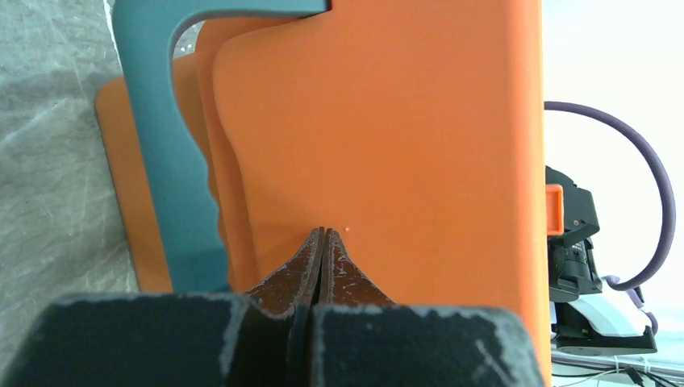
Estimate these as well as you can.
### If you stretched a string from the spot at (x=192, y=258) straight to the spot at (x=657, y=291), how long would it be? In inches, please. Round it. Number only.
37

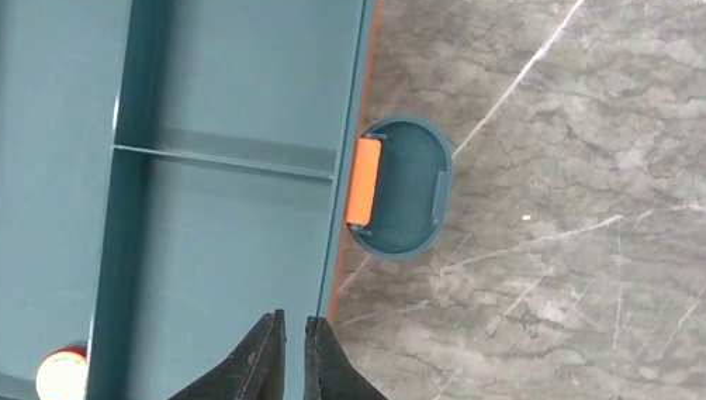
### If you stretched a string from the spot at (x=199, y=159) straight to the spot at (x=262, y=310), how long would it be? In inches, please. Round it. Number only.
2

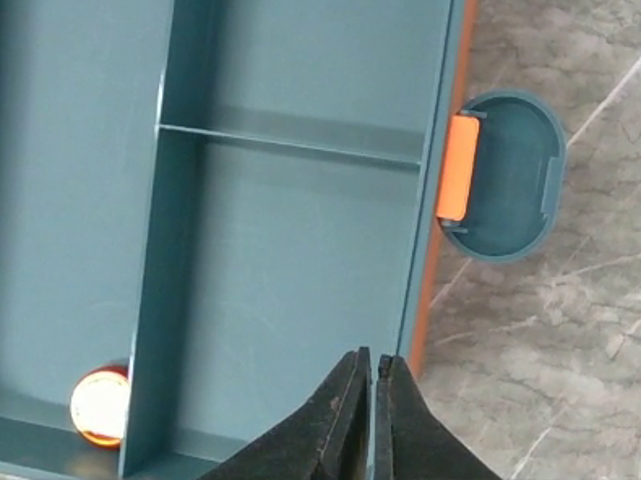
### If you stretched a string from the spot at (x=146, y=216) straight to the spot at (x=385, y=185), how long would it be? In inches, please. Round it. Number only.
3

